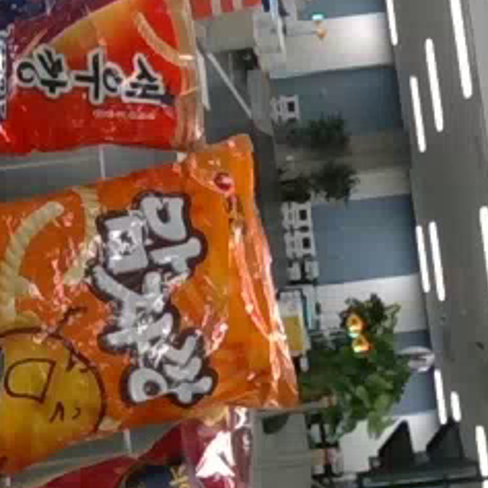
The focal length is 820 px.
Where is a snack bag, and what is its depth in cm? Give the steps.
Location: (120, 291)
Opposite edges: (51, 196), (97, 433)
Apparent size = √((97 - 51)² + (433 - 196)²) = 241 px
Actual size ≈ 13.2 cm
Depth = focal length × actual size / apparent size = 820 × 13.2 / 241 = 44.9 cm
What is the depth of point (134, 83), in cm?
48.3
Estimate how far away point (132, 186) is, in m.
0.468
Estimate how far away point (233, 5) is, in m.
6.265
